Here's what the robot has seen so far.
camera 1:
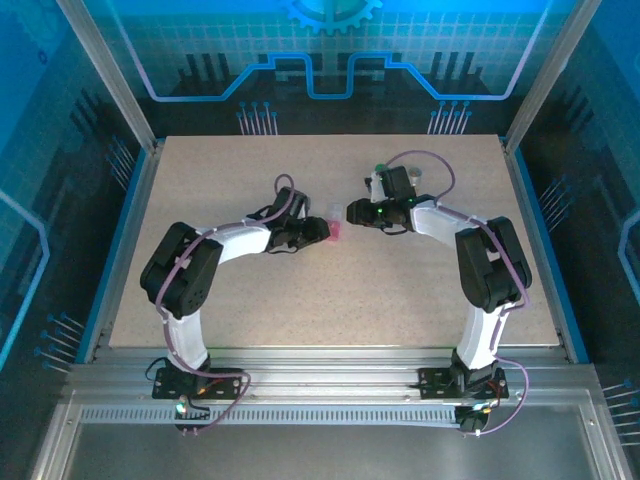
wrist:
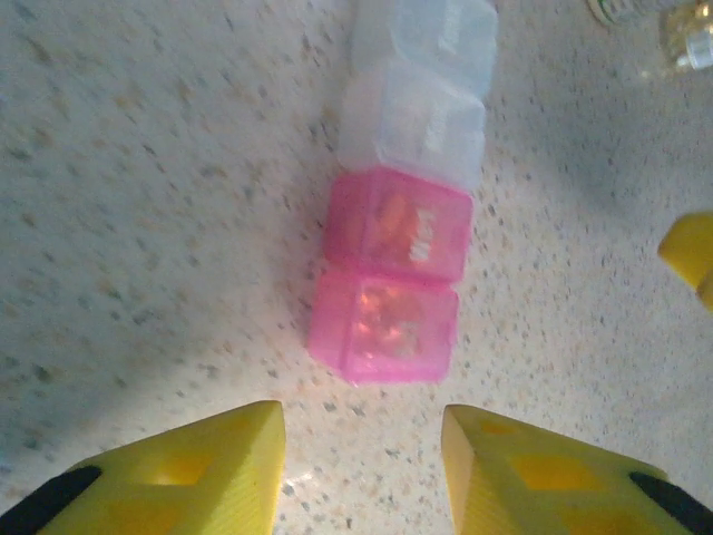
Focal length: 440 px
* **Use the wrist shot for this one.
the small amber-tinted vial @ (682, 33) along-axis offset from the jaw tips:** 0.211 m
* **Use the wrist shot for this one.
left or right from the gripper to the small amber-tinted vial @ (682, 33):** right
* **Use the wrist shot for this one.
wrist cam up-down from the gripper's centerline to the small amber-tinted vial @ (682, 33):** 0.080 m up
